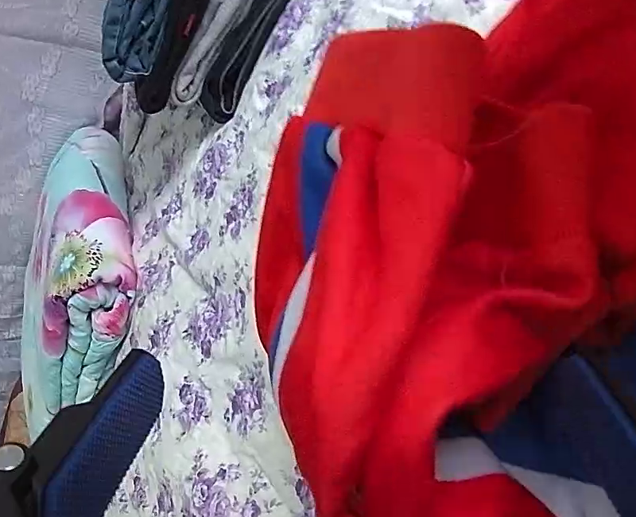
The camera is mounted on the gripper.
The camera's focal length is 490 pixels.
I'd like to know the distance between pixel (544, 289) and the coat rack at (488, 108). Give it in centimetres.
coat rack not found
How far does the camera sit from the turquoise flowered cushion? Give it in centimetres.
roughly 53 cm
